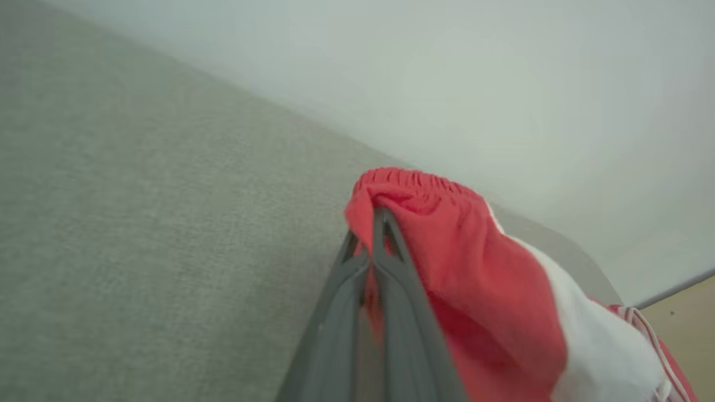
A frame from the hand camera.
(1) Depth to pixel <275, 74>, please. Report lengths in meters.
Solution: About 0.448 m.
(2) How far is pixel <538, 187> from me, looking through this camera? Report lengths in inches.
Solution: That's 24.2 in.
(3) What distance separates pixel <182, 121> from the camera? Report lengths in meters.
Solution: Maybe 0.248 m.
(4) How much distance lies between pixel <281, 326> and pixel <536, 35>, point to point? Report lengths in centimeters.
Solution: I get 51.0 cm.
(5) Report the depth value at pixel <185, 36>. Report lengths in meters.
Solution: About 0.410 m from the camera.
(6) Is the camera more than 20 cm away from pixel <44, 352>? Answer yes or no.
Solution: No.
